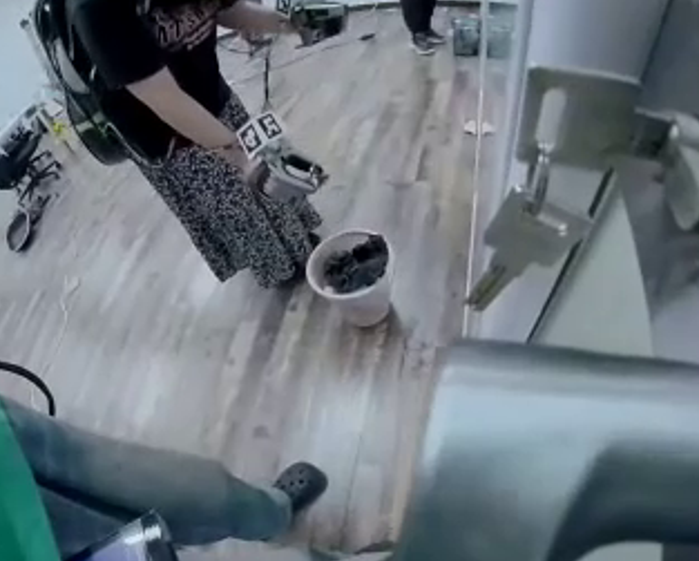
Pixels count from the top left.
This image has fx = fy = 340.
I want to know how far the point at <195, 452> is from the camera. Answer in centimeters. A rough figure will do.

I'd estimate 118 cm.

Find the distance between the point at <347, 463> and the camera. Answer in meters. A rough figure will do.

I'd say 1.00 m.

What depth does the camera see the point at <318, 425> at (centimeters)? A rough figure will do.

About 111 cm.

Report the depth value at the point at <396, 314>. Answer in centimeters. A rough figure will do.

Its depth is about 129 cm.

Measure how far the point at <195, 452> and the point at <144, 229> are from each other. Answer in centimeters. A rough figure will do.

Somewhere around 151 cm.

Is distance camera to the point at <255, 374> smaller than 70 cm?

no

